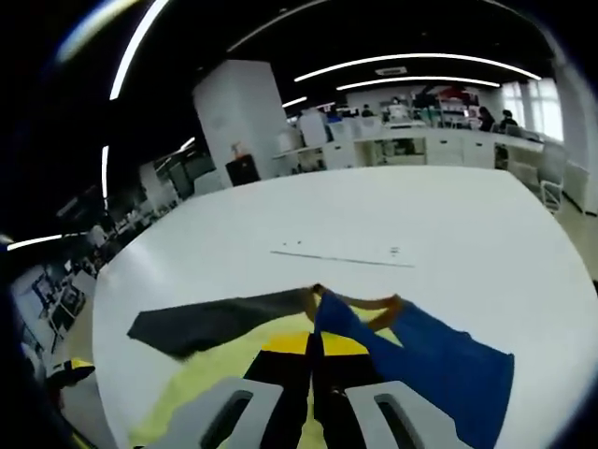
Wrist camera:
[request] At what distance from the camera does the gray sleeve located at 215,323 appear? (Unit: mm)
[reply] approximately 273 mm
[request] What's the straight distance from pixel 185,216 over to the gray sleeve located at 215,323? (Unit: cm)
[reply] approximately 101.9 cm
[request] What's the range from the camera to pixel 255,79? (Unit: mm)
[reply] approximately 2341 mm
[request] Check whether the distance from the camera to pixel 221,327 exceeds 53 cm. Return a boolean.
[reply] false
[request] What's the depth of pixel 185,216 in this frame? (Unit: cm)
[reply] approximately 104.1 cm
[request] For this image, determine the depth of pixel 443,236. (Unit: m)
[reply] approximately 0.310 m
